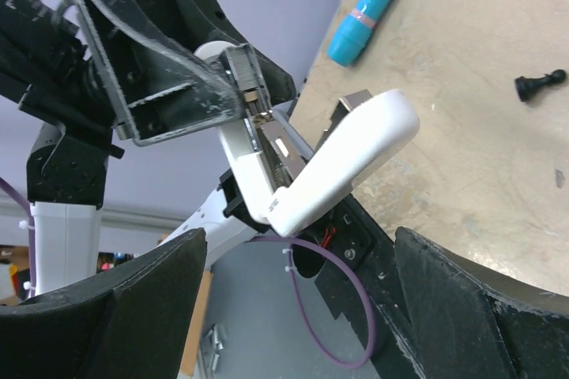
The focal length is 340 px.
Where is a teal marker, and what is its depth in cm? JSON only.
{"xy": [352, 35], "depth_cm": 45.5}
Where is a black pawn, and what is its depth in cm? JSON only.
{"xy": [528, 86], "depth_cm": 27.1}
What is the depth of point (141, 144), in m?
0.200
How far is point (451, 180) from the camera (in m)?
0.332
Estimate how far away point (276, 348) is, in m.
0.526
